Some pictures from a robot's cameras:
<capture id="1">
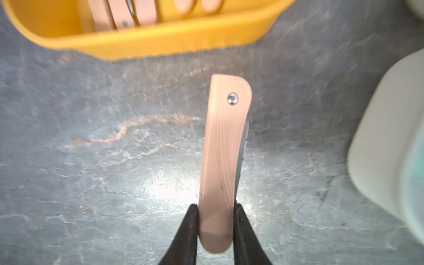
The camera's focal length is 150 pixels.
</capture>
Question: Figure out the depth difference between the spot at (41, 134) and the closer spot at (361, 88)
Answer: Around 4.0 centimeters.

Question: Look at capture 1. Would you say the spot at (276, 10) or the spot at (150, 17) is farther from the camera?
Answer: The spot at (150, 17).

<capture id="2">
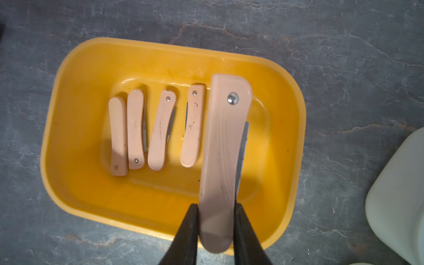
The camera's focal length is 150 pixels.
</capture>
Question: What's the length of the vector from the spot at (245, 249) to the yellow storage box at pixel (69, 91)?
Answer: Around 21.1 centimeters.

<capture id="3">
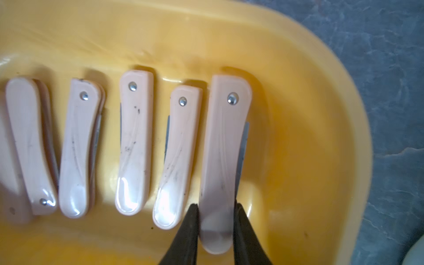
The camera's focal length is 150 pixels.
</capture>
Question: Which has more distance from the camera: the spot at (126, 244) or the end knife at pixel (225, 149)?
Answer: The spot at (126, 244).

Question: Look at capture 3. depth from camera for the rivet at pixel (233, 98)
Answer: Around 8.2 centimeters.

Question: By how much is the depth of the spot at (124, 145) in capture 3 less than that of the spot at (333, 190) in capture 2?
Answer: 7.8 centimeters.

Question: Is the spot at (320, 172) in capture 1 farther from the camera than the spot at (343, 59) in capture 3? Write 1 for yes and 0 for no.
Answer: 1

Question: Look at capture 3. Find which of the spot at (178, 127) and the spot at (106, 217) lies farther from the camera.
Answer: The spot at (106, 217).

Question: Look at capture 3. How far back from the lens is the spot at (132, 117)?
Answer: Around 10.4 centimeters.

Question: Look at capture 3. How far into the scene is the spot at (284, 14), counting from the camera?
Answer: Around 10.3 centimeters.

